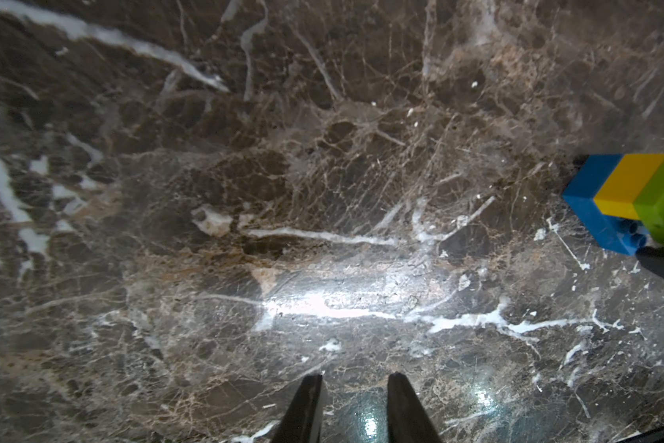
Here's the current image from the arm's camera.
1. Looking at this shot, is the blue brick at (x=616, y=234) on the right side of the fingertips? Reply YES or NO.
YES
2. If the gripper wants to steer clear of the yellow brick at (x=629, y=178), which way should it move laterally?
left
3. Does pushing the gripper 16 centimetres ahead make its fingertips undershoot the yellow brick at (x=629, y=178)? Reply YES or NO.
NO
